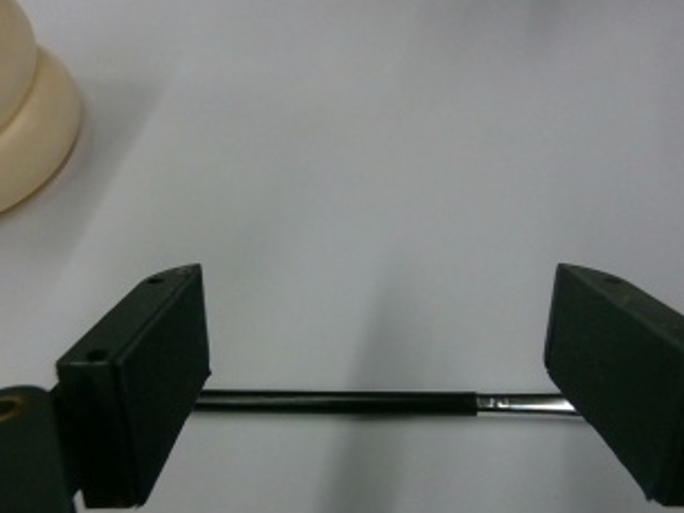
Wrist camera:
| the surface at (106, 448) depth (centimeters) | 6.5 |
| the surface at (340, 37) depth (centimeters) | 25.4 |
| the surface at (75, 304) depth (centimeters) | 18.9 |
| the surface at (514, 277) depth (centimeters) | 17.7 |
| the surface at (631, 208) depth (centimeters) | 18.7 |
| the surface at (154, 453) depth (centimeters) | 7.2 |
